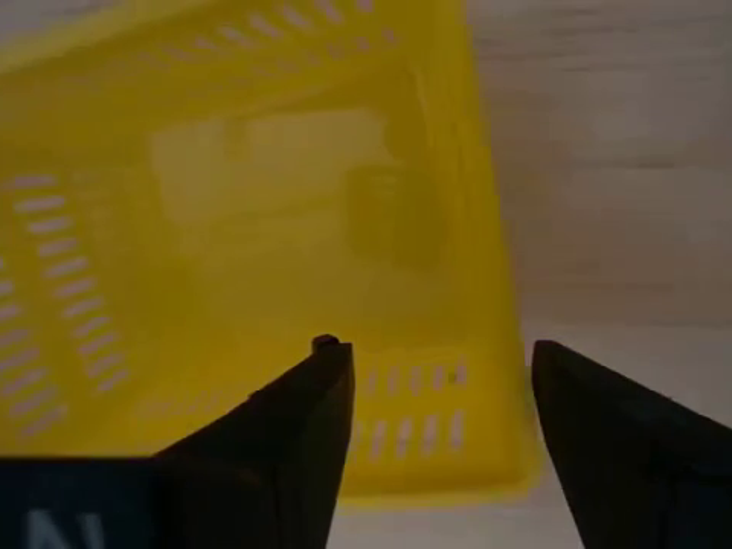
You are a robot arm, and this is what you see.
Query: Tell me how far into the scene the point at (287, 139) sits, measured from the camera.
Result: Roughly 150 millimeters.
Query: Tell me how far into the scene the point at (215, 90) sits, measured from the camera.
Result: Roughly 147 millimeters.
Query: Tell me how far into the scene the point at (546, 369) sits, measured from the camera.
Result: Roughly 95 millimeters.
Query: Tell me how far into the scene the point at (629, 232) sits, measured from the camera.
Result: Roughly 136 millimeters.
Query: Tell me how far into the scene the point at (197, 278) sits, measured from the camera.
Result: Roughly 173 millimeters.
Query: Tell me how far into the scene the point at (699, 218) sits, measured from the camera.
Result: Roughly 129 millimeters.
